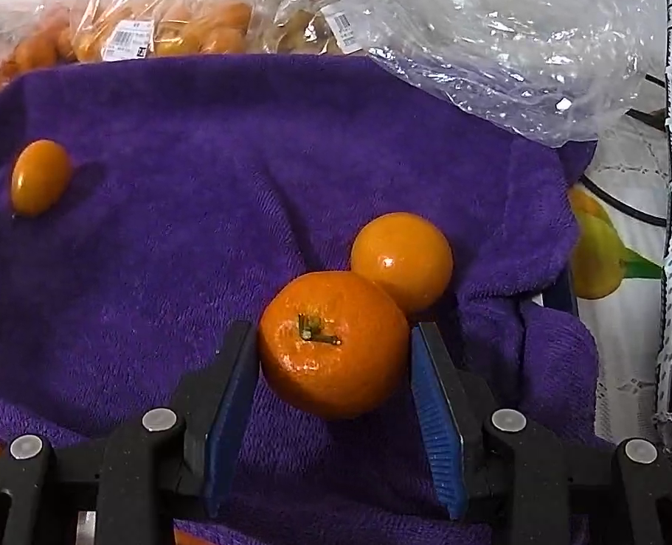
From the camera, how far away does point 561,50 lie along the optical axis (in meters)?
0.18

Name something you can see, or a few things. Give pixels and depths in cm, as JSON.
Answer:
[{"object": "towel", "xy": [193, 233], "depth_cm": 18.7}, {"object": "round orange fruit", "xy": [401, 261], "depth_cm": 14.1}]

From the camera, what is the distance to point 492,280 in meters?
0.14

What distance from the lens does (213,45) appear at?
271 millimetres

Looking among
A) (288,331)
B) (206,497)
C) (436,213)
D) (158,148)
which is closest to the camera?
(206,497)

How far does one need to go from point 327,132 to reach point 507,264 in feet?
0.39

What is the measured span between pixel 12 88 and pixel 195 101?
0.485 feet

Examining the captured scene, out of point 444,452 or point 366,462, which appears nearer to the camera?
point 444,452

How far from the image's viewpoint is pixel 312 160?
21.1cm

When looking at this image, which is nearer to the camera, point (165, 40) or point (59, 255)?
point (59, 255)

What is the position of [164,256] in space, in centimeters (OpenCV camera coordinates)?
(-7.1, -0.5, 18.0)

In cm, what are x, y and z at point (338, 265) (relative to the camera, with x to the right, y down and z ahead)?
(0.1, -0.3, 16.8)

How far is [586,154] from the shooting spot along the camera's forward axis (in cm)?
18.7

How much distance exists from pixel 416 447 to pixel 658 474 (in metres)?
0.07

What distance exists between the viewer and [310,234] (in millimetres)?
179

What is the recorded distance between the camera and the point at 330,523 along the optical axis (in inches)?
3.54

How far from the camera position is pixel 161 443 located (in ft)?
0.23

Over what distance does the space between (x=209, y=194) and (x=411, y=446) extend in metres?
0.14
